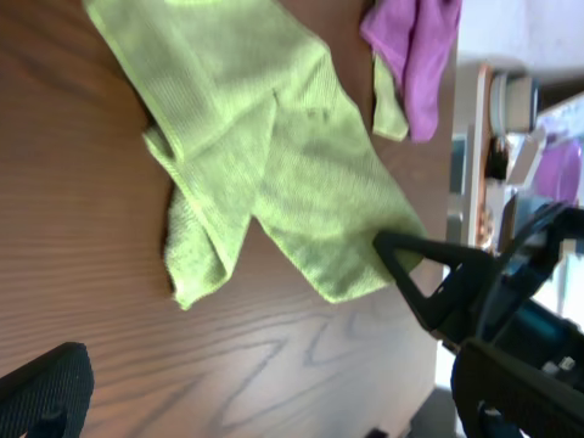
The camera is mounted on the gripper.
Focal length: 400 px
depth reading for the spot at x=276, y=366 = 36.5 centimetres
camera-to-spot at x=146, y=149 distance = 23.2 centimetres
distance between the spot at x=159, y=386 and the spot at x=355, y=332 = 31.1 centimetres
lens-to-spot at x=52, y=360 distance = 7.8 centimetres
distance between the spot at x=308, y=140 and the spot at x=146, y=149 = 13.7 centimetres
proximity winner the spot at x=308, y=140 vs the spot at x=355, y=332 = The spot at x=308, y=140
